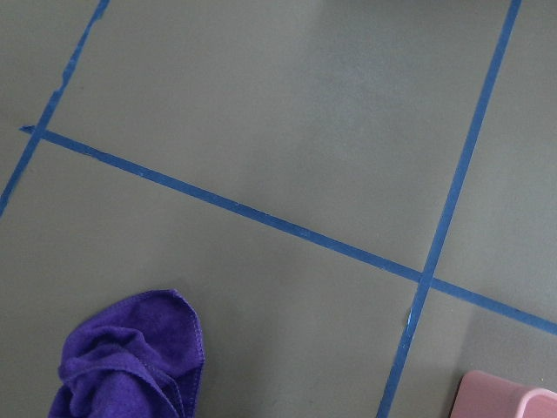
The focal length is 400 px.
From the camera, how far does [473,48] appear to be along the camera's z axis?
410 mm

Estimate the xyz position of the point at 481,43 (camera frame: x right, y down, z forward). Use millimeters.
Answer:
(207, -168, 411)

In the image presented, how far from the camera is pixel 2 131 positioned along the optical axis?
0.397m

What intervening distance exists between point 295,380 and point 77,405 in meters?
0.177

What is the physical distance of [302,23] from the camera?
16.33 inches

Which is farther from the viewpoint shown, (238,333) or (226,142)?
(226,142)

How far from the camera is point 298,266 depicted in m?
0.376

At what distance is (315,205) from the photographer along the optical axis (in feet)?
1.264

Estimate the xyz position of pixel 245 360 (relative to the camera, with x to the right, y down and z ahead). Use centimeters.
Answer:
(-3.0, 13.8, 36.4)

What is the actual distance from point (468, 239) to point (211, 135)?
26.6 centimetres

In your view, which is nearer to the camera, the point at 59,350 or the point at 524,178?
the point at 59,350

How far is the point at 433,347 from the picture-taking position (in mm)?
364

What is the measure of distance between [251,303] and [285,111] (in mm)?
189

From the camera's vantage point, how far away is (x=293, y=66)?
1.337ft

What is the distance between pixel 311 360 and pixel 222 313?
9.1cm

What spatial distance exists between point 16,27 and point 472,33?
0.470 metres

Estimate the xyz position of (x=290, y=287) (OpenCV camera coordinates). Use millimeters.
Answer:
(10, 74, 373)

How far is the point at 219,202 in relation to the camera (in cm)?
38.6

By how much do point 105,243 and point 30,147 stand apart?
12.4 centimetres

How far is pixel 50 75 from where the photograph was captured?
0.406m
